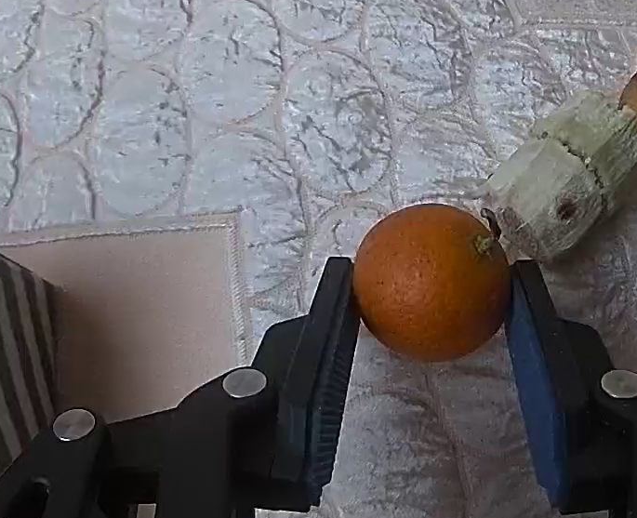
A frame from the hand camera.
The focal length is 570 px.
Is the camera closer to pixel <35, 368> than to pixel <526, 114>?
yes
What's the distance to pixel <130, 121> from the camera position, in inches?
approximately 6 inches
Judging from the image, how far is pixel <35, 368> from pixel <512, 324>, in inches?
approximately 4 inches
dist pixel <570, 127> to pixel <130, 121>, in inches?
approximately 5 inches
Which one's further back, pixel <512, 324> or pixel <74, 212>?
pixel <74, 212>
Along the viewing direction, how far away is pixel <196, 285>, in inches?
approximately 6 inches
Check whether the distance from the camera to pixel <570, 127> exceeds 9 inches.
no
